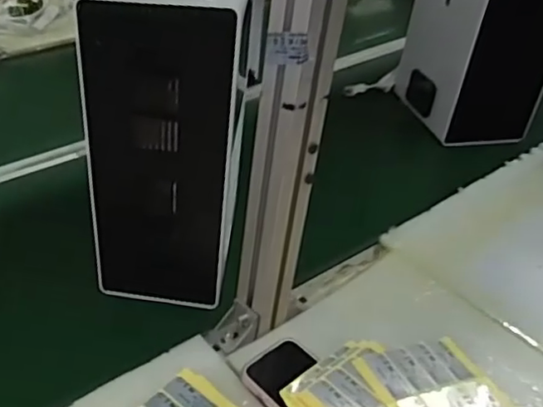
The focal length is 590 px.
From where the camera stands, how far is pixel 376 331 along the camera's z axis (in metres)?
0.664

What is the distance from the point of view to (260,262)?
23.32 inches

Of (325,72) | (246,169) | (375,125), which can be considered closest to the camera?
(325,72)

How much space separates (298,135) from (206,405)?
0.868 feet

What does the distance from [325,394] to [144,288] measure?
23.3 centimetres

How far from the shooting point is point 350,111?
1193 millimetres

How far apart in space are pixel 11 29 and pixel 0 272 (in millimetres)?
828

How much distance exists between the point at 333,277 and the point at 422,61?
20.37 inches

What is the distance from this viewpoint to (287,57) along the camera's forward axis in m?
0.474

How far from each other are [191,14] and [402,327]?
0.409m

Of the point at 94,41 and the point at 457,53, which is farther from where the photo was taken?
the point at 457,53

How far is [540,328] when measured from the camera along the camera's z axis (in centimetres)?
109.7

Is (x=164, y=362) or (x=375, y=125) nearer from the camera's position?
(x=164, y=362)

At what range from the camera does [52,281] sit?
65.4cm

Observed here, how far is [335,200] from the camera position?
4.140 feet

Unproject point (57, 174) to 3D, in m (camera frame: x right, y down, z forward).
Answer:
(-0.277, -0.037, 0.733)

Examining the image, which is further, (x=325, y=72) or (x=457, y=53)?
(x=457, y=53)

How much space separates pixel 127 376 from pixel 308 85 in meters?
0.323

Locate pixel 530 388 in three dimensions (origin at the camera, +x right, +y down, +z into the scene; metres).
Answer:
(0.256, 0.189, 0.654)

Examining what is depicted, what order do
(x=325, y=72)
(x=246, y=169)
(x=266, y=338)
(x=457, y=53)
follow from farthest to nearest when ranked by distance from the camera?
(x=457, y=53)
(x=266, y=338)
(x=246, y=169)
(x=325, y=72)

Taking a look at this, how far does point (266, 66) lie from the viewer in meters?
0.493

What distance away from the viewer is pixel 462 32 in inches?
38.58

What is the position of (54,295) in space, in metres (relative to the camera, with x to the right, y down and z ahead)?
(-0.251, 0.106, 0.650)
